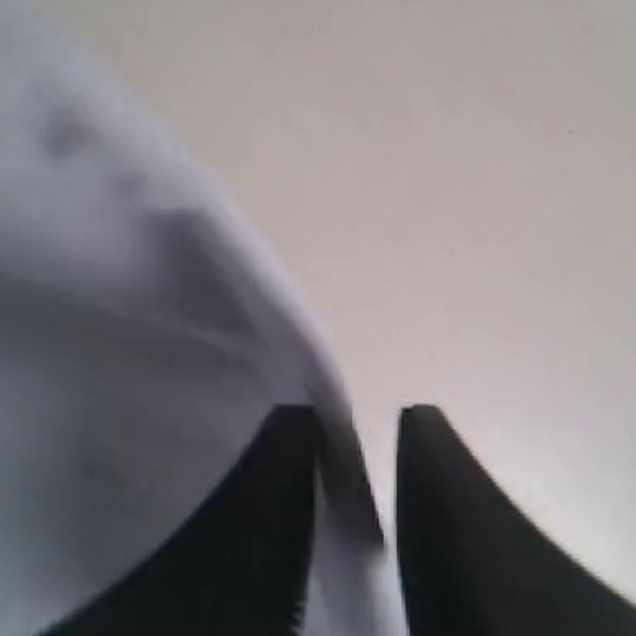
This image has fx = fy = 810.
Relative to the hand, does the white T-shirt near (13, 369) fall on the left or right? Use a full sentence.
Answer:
With respect to the fingers, the white T-shirt near (13, 369) is located on the left.
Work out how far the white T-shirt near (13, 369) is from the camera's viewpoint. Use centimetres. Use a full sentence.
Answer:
The range from the camera to the white T-shirt near (13, 369) is 16.4 centimeters.
